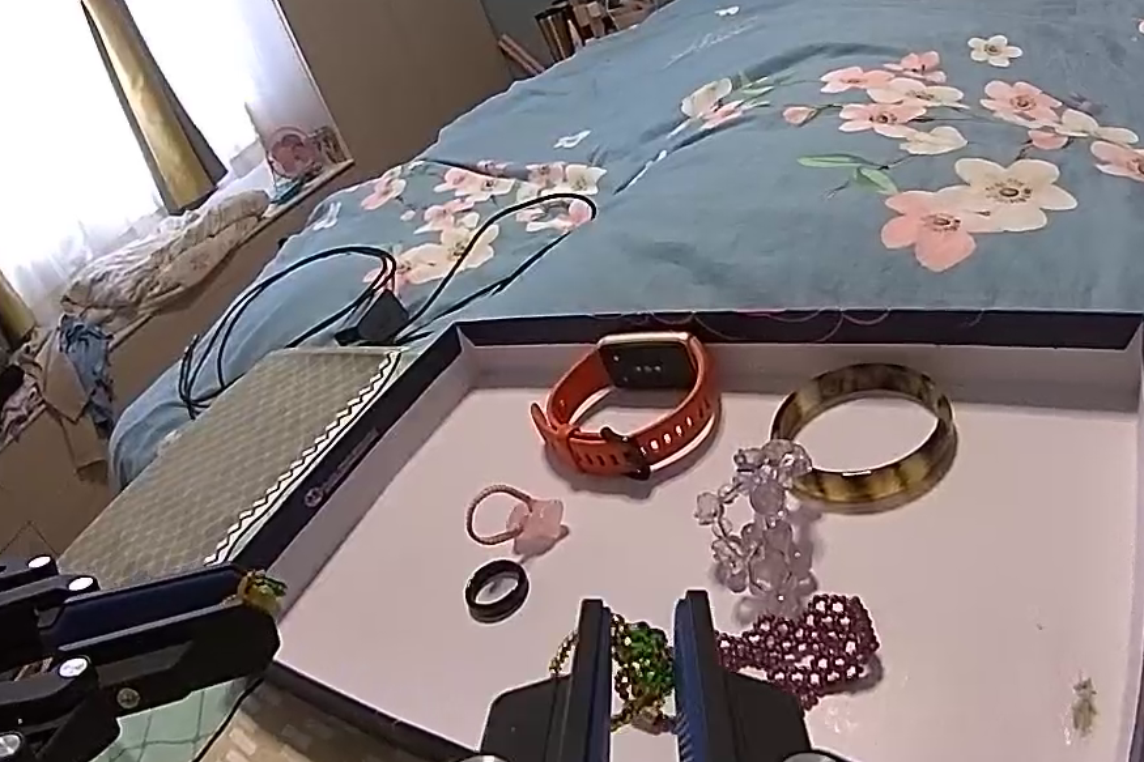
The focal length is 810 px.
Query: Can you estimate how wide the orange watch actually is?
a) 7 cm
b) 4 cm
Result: a
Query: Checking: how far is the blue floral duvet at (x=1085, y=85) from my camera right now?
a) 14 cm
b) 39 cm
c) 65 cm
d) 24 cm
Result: c
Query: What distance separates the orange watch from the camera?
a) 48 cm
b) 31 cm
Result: b
